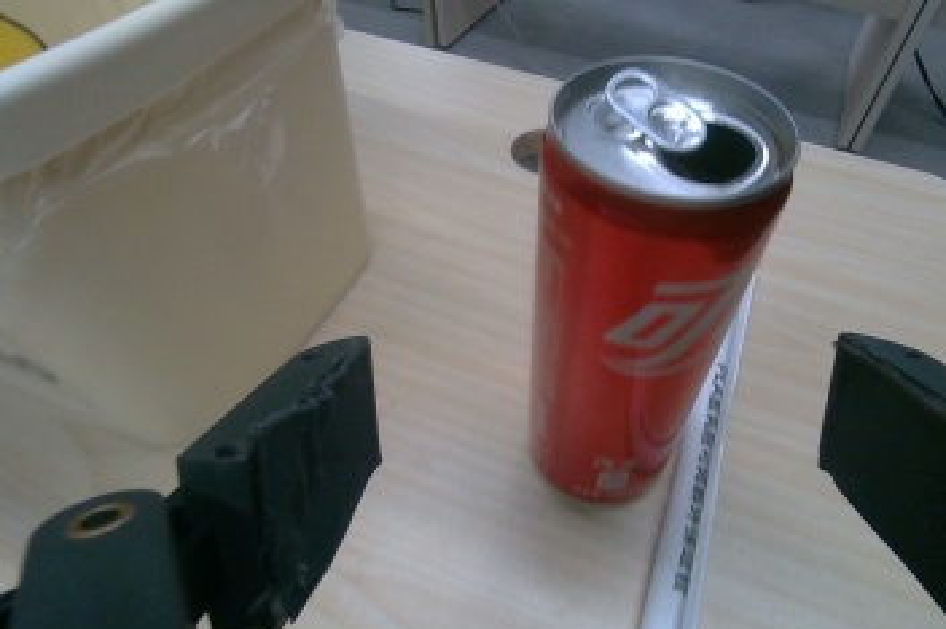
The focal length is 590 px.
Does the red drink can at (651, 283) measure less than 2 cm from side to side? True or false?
false
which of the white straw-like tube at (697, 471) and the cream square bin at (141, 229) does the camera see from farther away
The white straw-like tube is the more distant one.
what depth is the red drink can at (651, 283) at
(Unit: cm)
Its depth is about 13.1 cm.
